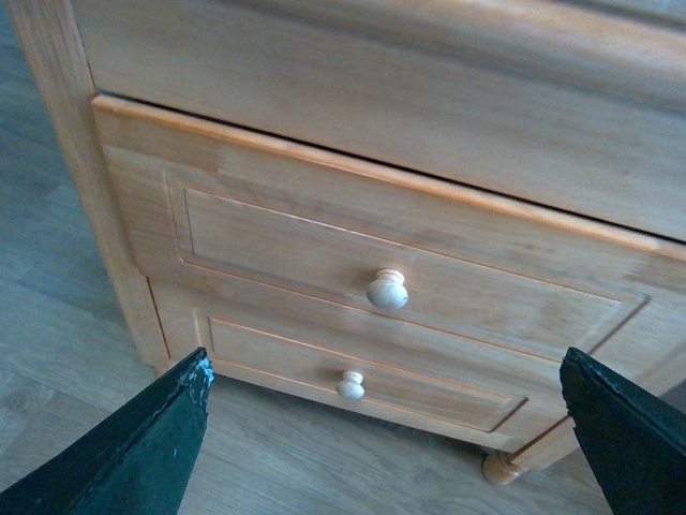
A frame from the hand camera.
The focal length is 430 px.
is the spot at <281, 180> more distant from the lens than the spot at <527, 165>
Return a boolean.
=> true
which is deeper the shut drawer near <288, 235> or the spot at <8, 372>
=> spot at <8, 372>
How far away from the viewer does the spot at <590, 244> sit? I need it in centimeters.
=> 22.3
